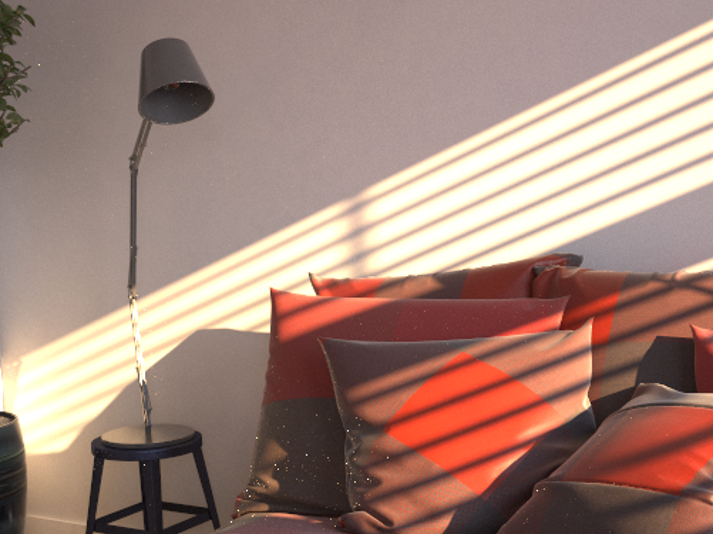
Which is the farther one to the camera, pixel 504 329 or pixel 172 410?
pixel 172 410

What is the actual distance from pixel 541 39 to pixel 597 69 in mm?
171

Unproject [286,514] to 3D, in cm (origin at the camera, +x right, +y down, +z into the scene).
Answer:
(-15, 54, 274)

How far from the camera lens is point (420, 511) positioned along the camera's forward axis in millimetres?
2510

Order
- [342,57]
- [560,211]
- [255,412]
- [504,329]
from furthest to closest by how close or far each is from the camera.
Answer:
1. [255,412]
2. [342,57]
3. [560,211]
4. [504,329]

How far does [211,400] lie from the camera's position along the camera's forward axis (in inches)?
156

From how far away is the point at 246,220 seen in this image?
382cm

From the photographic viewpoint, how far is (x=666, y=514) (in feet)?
6.87

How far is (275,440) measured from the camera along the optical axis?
2917 mm

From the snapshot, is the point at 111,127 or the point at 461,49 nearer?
the point at 461,49

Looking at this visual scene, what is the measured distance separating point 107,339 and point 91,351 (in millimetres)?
84

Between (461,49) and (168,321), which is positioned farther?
(168,321)

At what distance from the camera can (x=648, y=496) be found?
214cm

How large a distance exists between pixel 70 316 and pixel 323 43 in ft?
4.41

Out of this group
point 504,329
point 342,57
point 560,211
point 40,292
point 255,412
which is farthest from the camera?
point 40,292

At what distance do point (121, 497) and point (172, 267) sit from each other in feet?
2.74

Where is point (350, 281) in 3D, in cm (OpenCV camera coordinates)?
(-2, 4, 340)

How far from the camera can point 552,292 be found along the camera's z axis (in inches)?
121

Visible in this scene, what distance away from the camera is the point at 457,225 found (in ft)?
11.4

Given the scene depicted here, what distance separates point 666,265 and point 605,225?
0.61 feet

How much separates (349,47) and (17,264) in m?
1.52

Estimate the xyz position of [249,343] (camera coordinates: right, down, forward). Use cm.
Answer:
(-33, 24, 386)

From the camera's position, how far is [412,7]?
3.47 metres
